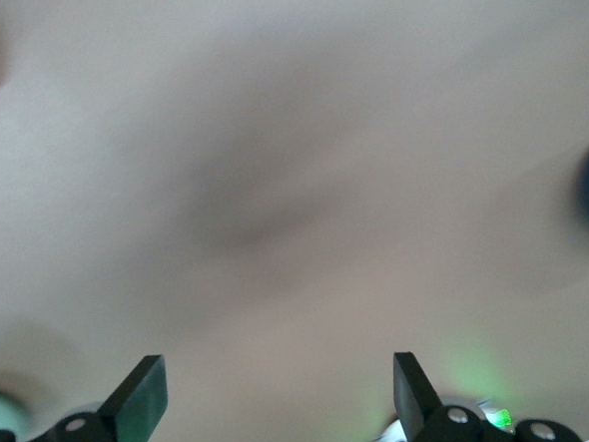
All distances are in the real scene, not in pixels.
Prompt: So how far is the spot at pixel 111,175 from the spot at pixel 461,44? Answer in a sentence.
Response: The distance is about 330 millimetres.

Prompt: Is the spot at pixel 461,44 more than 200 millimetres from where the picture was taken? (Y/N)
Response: Y

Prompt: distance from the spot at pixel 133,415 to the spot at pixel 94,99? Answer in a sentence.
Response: I'd say 292 millimetres.

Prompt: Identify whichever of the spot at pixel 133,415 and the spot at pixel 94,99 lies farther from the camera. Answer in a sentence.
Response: The spot at pixel 94,99 is deeper.

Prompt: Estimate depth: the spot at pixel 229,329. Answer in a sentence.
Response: That's 476 millimetres.

